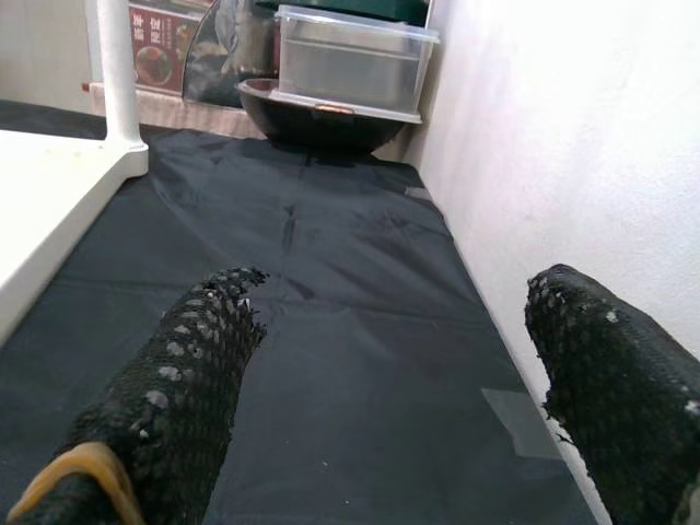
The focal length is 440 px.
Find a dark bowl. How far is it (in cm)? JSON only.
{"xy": [317, 128], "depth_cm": 82.0}
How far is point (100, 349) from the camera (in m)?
0.282
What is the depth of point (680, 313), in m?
0.221
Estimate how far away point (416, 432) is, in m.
0.265
